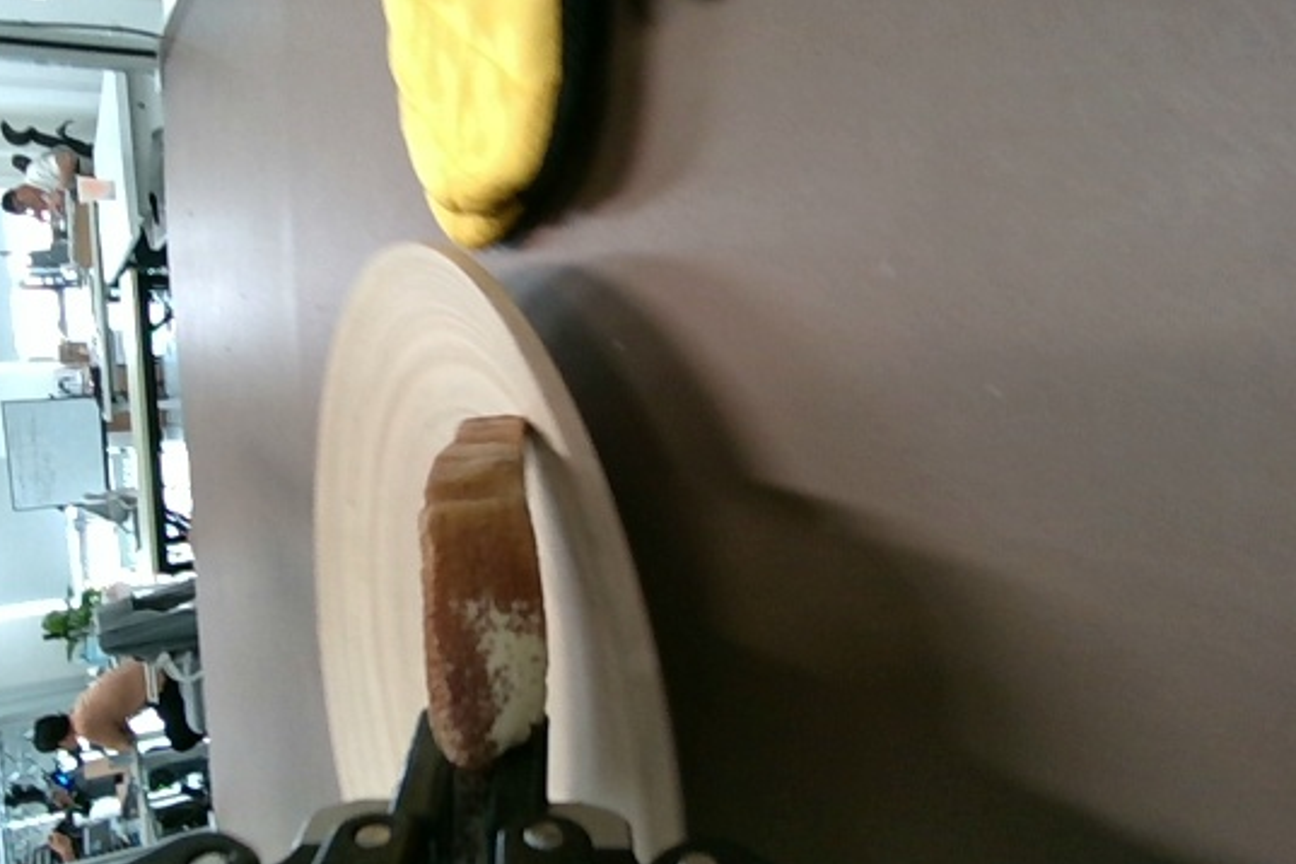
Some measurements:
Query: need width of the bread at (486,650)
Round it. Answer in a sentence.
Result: From the image, the width of the bread at (486,650) is estimated at 2 centimeters.
